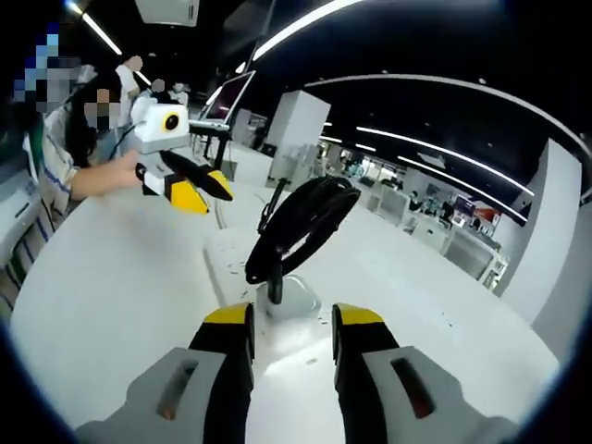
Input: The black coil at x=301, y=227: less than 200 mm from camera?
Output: Yes
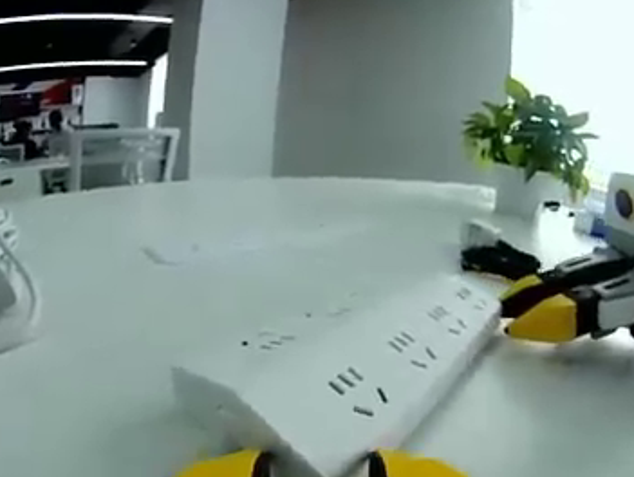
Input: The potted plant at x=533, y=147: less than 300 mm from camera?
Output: No
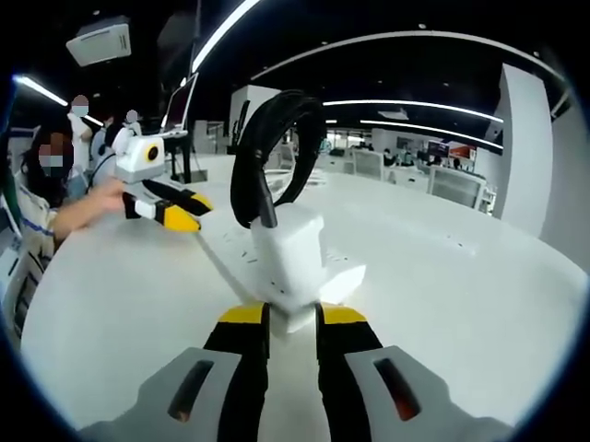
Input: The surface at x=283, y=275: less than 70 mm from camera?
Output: No
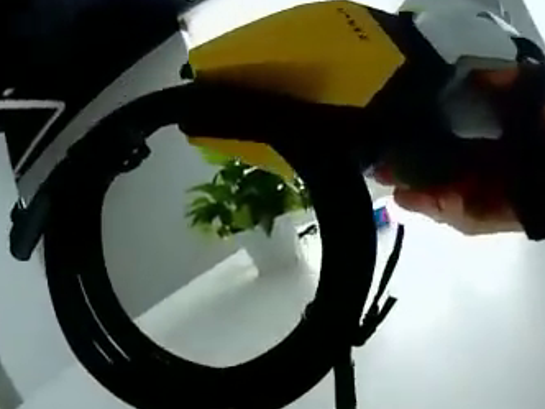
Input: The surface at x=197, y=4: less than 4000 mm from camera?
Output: Yes
